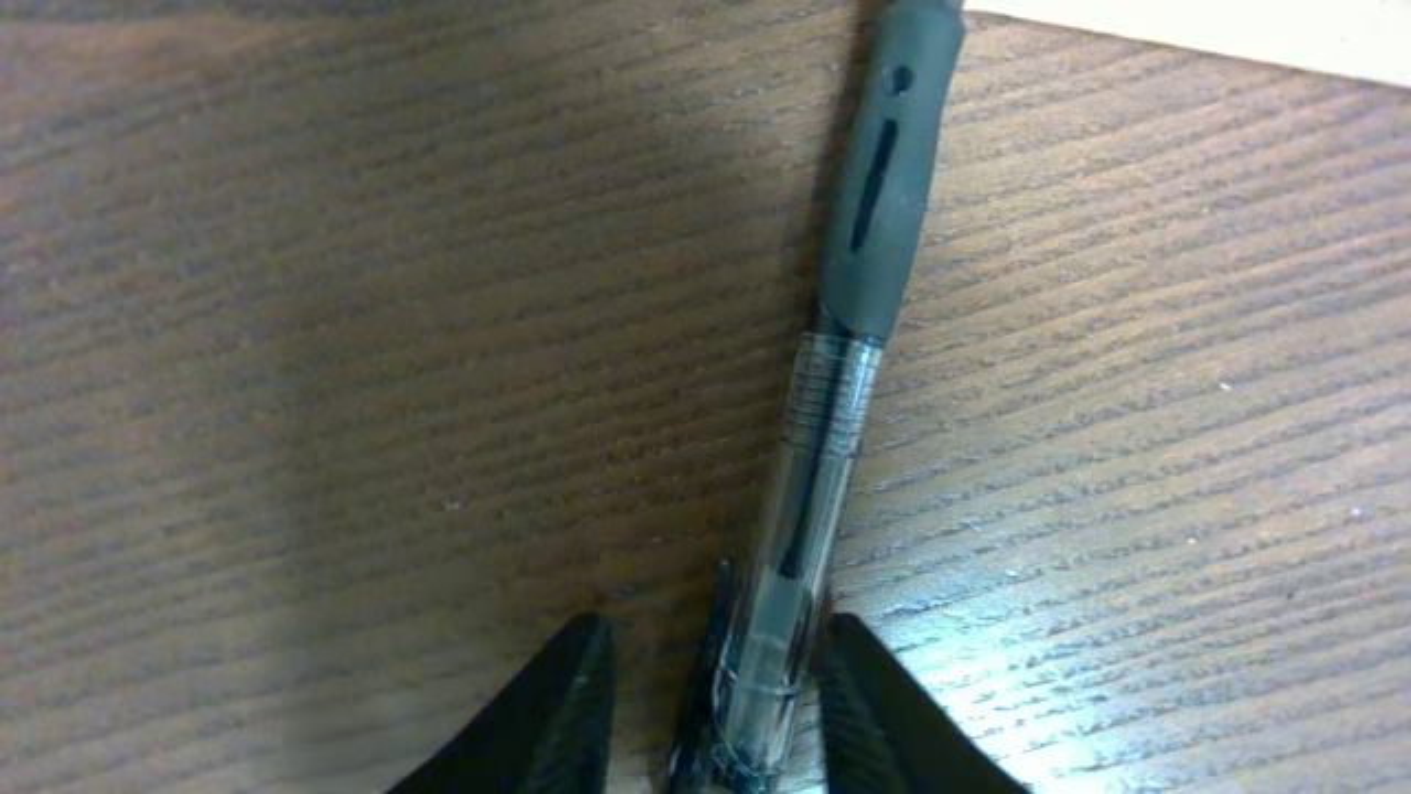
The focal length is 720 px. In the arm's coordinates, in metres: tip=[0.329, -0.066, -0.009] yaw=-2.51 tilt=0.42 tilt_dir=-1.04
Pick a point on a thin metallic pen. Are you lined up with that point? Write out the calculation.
Thin metallic pen: at (825, 400)
Spot straight below the gripper: (704, 651)
Gap right in the picture ≈ 0.016 m
Gap up in the picture ≈ 0.033 m
Picture right, in the arm's axes = (cos(yaw), sin(yaw)) = (cos(-2.51), sin(-2.51)) = (-0.807, -0.590)
Picture up, in the arm's axes = (-sin(yaw), cos(yaw)) = (0.590, -0.807)
Move = gap right × picture right + gap up × picture up = 0.016 × (-0.807, -0.590) + 0.033 × (0.590, -0.807) = (0.007, -0.036) m
Goal = tip + move = (0.329, -0.066) + (0.007, -0.036) = (0.336, -0.102) m
Distance to move = √(0.007² + (-0.036)²) = 0.037 m
Lined up (within 0.02 m)? 0.037 ≥ 0.02, so no
